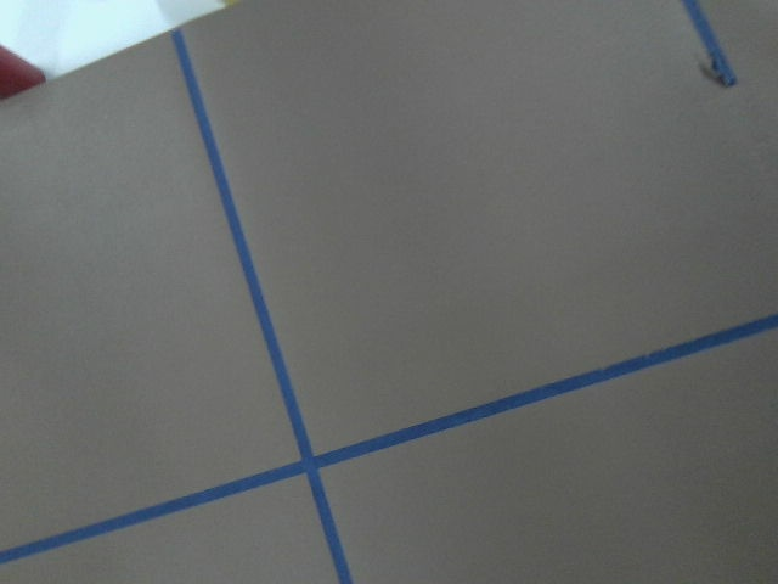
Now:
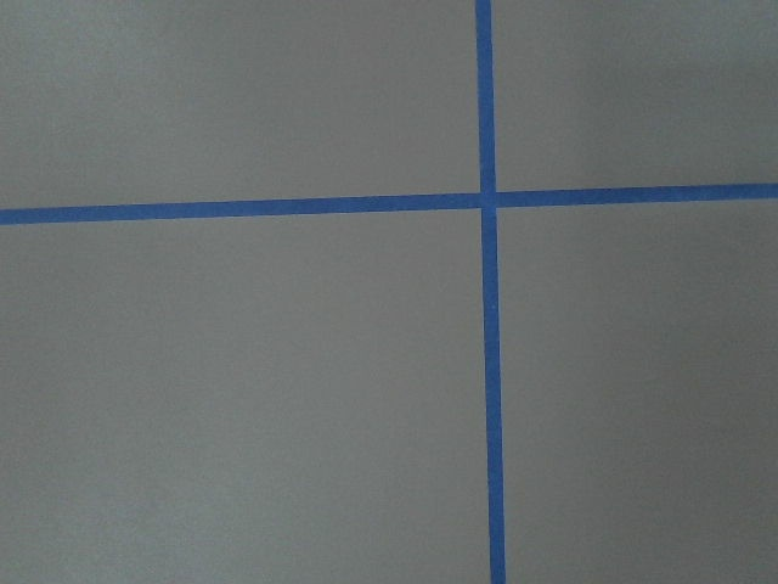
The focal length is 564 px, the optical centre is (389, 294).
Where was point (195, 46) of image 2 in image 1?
[71, 405]
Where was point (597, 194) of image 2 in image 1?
[394, 436]
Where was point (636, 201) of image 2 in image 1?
[426, 434]
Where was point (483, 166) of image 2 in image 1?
[299, 438]
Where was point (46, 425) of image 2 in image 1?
out of view
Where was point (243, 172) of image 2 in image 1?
[124, 491]
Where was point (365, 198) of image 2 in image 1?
[217, 488]
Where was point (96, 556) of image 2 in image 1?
out of view
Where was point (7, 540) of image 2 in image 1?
out of view
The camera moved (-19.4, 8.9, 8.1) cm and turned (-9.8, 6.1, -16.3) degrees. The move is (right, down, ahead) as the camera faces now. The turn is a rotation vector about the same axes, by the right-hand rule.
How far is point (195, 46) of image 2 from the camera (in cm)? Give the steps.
In image 1: (71, 405)
Lens distortion: small
Corrected for the turn = (71, 405) rotated by (9.8, -6.1, 16.3) degrees = (-17, 205)
Disparity in x = -17 - 195 = -212 px
Pixels from centre = -17 - 389 = -406 px
Depth = (focal length · move right - pixels from centre · move ahead) / disparity = (564 · (-19.4) - (-406) · 8.1) / (-212) = (-10941.6 - (-3288.6)) / (-212) = -7653 / (-212) = 36.1 cm
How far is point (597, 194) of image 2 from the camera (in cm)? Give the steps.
In image 1: (394, 436)
Lens distortion: small
Corrected for the turn = (394, 436) rotated by (9.8, -6.1, 16.3) degrees = (309, 326)
Disparity in x = 309 - 597 = -288 px
Pixels from centre = 309 - 389 = -80 px
Depth = (focal length · move right - pixels from centre · move ahead) / disparity = (564 · (-19.4) - (-80) · 8.1) / (-288) = (-10941.6 - (-648)) / (-288) = -10293.6 / (-288) = 35.7 cm
